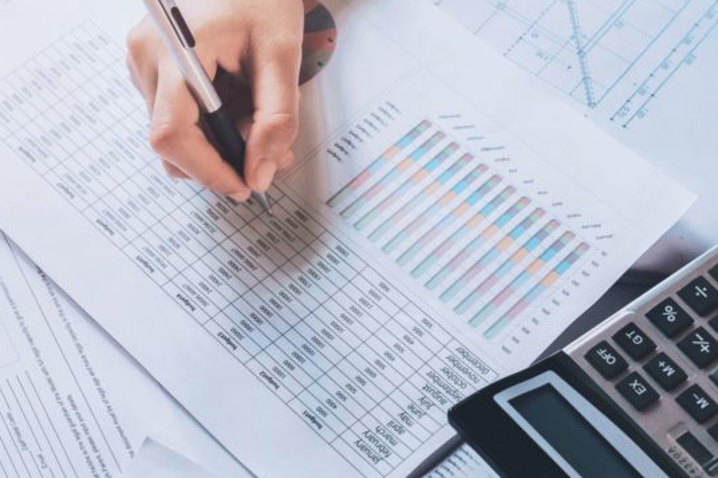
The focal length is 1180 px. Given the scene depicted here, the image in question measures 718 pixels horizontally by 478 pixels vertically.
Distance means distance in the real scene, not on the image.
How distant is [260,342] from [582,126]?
0.61ft

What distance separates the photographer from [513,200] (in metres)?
0.56

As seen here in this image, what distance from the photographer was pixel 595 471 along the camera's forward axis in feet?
1.57

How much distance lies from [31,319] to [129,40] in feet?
0.47

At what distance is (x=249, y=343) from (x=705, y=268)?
0.68 ft

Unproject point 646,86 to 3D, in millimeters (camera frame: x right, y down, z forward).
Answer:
(146, -77, 587)

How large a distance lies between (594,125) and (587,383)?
0.14 m

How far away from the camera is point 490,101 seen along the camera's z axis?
0.59 m

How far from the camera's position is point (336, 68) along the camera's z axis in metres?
0.61

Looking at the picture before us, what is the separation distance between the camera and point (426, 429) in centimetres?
52

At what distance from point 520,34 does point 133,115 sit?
0.67 feet

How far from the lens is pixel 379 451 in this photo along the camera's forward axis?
521 millimetres

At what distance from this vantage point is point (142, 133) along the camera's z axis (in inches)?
24.3

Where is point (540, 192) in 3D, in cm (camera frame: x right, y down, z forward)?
(9, -2, 56)

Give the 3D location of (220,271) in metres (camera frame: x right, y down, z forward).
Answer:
(-0.07, 0.01, 0.57)

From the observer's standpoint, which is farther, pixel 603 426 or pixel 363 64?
pixel 363 64

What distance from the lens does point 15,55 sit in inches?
25.4

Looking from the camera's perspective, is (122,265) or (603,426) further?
(122,265)

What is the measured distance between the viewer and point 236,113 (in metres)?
0.61

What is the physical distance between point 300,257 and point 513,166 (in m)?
0.11
